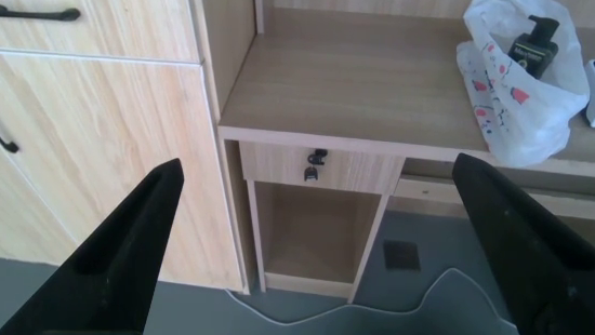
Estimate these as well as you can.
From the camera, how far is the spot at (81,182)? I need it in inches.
26.0
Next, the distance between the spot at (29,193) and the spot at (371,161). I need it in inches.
27.1
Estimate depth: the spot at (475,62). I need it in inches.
24.7
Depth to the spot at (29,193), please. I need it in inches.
27.9
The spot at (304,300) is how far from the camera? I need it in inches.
38.6
